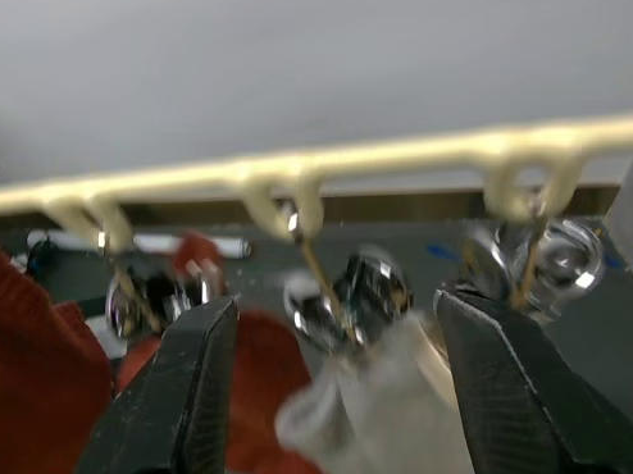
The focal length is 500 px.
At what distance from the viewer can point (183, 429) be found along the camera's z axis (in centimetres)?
6.2

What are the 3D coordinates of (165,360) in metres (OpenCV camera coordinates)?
(-0.022, 0.018, 0.071)

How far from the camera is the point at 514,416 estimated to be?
6.9 cm

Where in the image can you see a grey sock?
(391, 432)

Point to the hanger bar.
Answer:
(308, 163)

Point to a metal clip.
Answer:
(353, 299)

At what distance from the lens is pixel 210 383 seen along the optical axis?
72 mm

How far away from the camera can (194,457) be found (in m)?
0.062

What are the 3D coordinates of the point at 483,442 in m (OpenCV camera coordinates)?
(0.026, 0.032, 0.078)

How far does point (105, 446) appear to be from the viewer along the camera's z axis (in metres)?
0.059

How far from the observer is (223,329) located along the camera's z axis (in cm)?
8.5

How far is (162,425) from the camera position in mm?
61

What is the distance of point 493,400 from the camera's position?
7.6 centimetres
